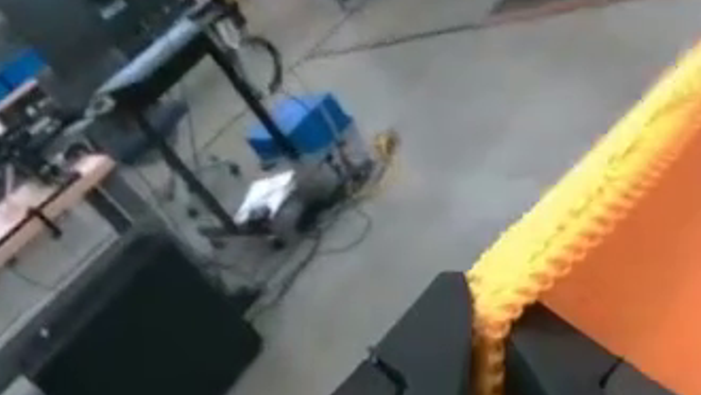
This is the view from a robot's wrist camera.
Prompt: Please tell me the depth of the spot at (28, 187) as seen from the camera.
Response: 295.7 cm

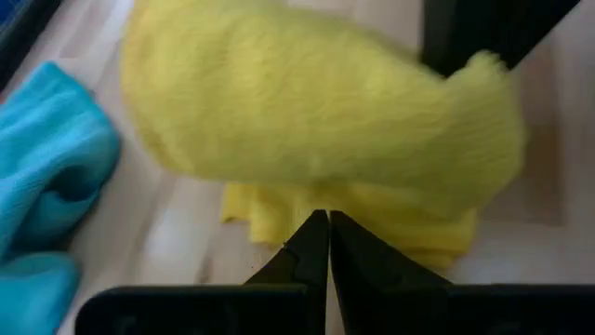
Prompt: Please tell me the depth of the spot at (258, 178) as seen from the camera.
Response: 9.4 cm

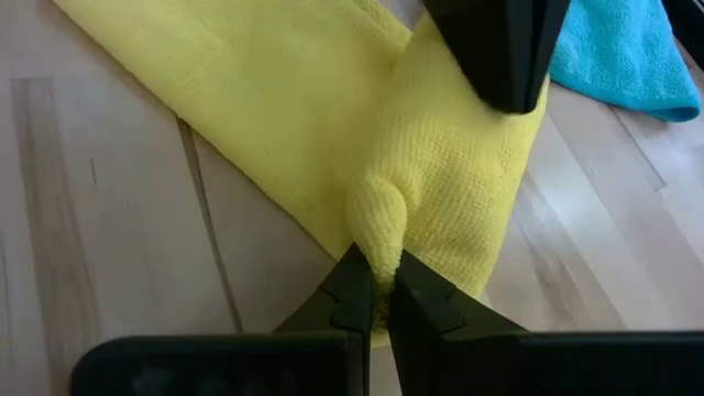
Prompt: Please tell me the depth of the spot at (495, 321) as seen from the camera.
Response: 6.2 cm

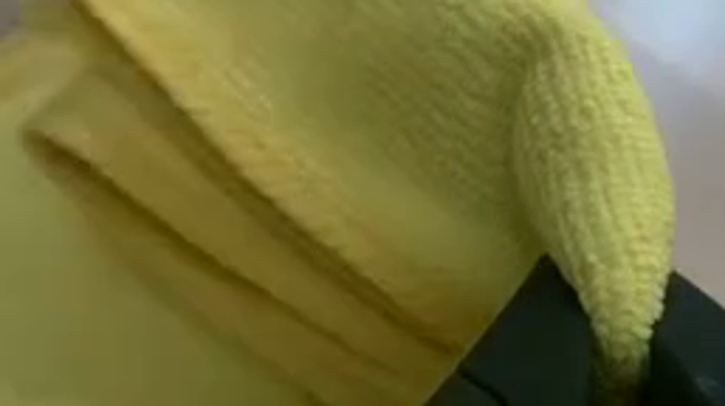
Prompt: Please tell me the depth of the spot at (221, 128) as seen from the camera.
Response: 12.9 cm

